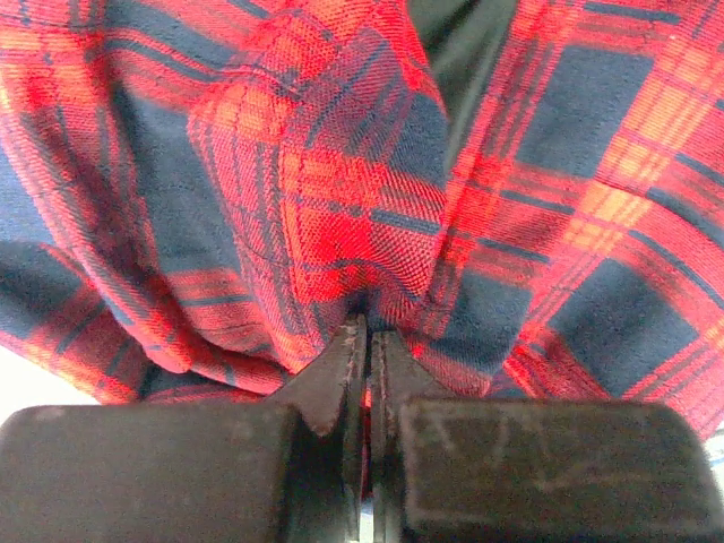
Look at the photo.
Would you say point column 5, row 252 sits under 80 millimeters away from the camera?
No.
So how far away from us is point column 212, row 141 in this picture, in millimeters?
121 millimeters, roughly.
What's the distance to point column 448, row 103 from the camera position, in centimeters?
It's 16.1 centimeters away.
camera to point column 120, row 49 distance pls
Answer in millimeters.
I'd say 129 millimeters.
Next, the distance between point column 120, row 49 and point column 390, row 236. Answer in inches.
3.4 inches or so.
